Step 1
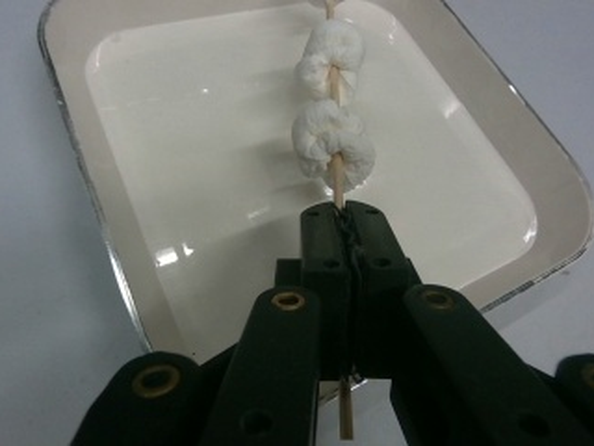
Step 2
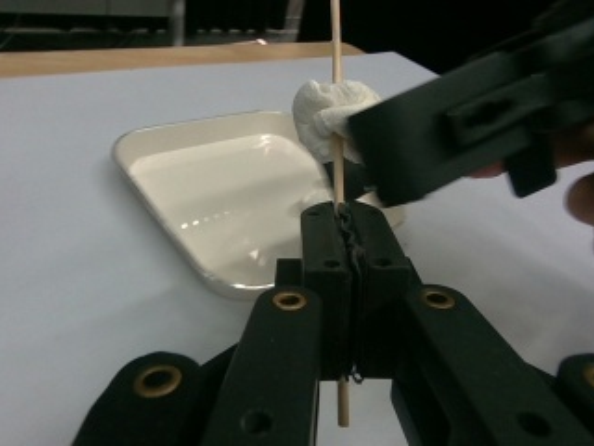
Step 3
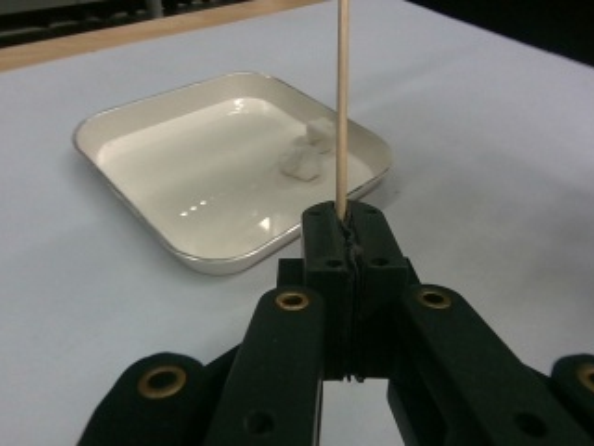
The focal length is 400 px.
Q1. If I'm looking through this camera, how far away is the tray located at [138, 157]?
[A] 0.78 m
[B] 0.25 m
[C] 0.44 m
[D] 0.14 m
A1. [B]

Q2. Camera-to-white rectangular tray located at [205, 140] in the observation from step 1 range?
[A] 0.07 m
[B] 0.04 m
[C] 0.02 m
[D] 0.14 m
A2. [D]

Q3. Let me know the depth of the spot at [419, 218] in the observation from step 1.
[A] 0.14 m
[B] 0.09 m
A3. [A]

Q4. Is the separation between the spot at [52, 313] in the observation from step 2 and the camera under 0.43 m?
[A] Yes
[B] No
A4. [A]

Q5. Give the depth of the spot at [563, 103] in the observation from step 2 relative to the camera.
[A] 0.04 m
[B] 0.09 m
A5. [B]

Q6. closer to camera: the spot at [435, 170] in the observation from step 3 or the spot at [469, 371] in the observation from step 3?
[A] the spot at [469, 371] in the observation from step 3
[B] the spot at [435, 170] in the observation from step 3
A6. [A]

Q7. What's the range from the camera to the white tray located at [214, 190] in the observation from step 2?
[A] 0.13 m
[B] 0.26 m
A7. [B]

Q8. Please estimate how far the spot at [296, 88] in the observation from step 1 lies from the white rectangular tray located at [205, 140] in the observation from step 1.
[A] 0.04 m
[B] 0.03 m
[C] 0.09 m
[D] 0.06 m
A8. [A]

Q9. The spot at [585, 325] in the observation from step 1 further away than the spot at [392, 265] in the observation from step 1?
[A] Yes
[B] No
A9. [A]

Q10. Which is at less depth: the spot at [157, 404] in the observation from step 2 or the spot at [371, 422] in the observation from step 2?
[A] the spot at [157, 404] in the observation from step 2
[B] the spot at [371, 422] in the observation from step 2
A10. [A]

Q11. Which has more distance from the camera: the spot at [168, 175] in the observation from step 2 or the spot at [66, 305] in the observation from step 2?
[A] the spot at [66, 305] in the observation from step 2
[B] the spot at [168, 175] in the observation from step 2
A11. [B]

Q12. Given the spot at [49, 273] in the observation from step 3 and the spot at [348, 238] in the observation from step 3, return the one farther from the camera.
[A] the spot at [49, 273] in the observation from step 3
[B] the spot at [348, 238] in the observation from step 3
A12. [A]

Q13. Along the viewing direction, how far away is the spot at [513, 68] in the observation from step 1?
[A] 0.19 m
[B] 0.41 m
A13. [A]

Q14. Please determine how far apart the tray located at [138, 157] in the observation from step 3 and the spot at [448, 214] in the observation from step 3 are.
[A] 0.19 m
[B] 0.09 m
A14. [A]

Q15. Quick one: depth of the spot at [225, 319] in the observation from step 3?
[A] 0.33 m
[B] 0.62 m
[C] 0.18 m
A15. [C]

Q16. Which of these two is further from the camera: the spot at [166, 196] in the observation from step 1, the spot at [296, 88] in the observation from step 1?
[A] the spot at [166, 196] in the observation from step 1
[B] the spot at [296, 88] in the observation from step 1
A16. [B]

